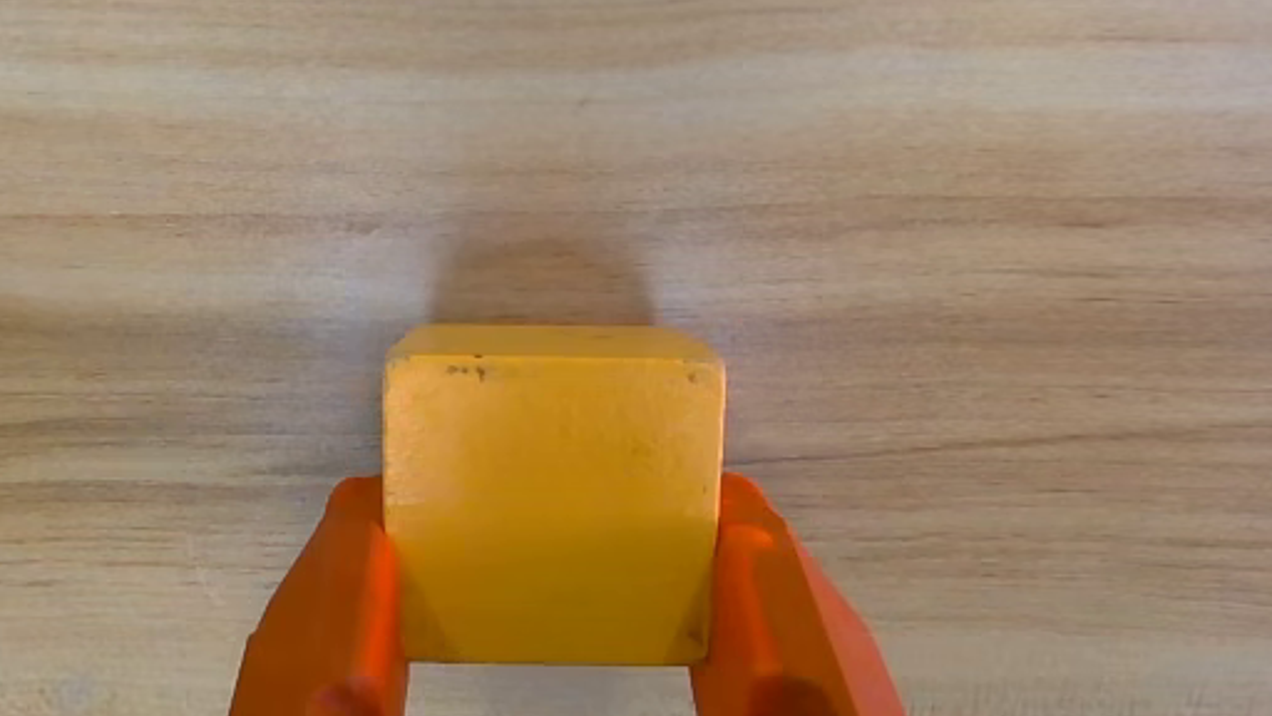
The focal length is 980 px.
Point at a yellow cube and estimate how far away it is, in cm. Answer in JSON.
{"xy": [550, 451], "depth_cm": 11.7}
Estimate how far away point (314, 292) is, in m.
0.16
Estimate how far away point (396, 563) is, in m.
0.12
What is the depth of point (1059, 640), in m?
0.18
